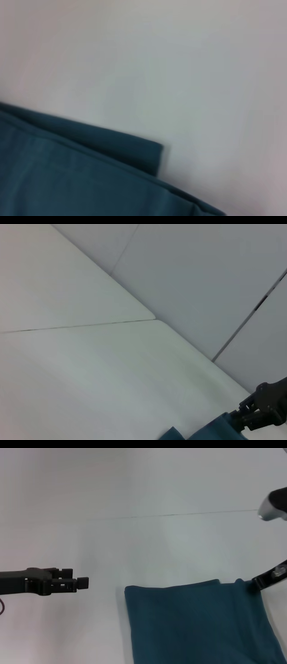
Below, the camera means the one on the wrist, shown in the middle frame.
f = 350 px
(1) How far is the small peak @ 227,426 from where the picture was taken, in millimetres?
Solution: Around 542 mm
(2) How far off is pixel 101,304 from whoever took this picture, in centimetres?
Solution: Around 77.2 cm
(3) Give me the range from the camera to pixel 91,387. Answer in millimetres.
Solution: Around 486 mm
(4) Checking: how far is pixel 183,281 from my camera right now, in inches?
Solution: Around 34.8 in
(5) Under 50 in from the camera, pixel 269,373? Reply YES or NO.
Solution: YES
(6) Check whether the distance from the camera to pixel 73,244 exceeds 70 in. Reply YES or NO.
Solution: NO
